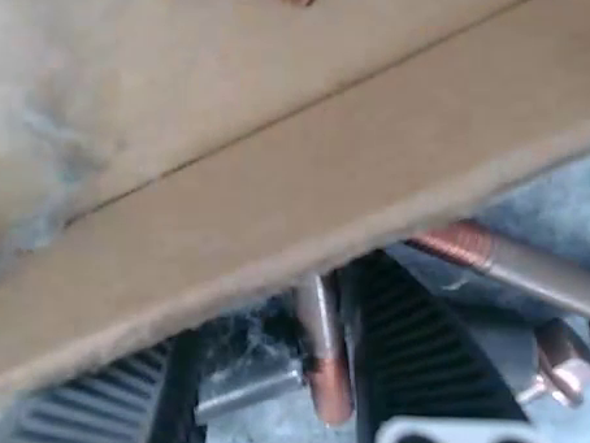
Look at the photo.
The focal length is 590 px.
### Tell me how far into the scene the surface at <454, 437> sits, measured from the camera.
77 millimeters

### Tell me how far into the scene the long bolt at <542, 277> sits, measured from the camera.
124 millimeters

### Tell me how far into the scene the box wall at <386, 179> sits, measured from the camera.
87 millimeters

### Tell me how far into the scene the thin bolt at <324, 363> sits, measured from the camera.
126 millimeters

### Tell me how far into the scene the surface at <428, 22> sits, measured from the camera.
107 millimeters

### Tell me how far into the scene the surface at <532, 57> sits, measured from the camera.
94 millimeters

